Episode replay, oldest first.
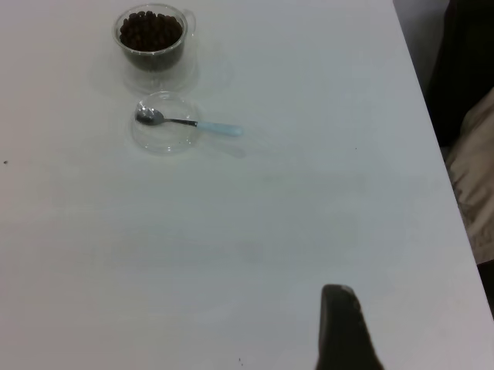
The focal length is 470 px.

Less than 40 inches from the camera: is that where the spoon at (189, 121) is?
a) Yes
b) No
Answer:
a
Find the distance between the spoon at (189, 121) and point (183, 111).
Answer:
0.7 inches
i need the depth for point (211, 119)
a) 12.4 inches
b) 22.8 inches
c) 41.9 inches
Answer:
b
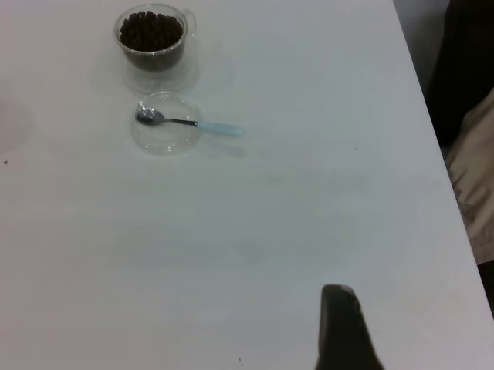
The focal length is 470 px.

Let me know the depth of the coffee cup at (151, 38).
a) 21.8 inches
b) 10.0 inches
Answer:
a
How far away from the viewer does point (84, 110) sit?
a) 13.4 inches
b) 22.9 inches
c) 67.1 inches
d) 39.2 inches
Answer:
b
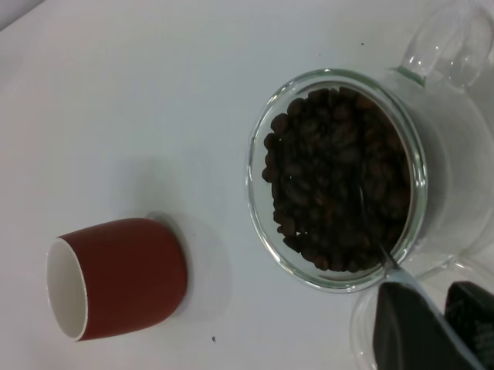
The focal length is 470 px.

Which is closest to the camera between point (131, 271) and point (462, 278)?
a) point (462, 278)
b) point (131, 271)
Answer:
a
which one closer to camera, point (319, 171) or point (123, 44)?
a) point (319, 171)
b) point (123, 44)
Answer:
a
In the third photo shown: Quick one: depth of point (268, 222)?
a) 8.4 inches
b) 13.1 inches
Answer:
a
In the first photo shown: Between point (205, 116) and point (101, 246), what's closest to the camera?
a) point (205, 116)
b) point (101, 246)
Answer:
b
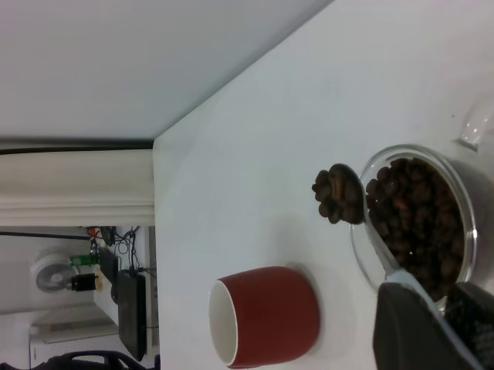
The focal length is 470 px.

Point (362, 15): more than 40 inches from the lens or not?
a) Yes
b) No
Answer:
b
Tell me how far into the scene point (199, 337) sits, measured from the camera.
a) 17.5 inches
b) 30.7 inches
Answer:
b
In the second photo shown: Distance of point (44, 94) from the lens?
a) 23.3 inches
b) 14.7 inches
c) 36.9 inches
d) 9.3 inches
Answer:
a
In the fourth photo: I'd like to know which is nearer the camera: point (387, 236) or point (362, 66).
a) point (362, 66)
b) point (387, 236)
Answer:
b
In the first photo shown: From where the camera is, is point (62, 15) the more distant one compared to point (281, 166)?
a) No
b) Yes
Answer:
b
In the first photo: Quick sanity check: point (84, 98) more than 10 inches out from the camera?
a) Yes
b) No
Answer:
a
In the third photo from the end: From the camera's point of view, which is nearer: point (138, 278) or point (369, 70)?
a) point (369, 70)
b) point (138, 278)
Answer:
b
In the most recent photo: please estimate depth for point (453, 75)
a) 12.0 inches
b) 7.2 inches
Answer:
a
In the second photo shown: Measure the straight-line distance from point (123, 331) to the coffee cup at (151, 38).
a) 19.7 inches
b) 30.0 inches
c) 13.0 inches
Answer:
c
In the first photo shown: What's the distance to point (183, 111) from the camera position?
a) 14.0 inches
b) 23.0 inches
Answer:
b
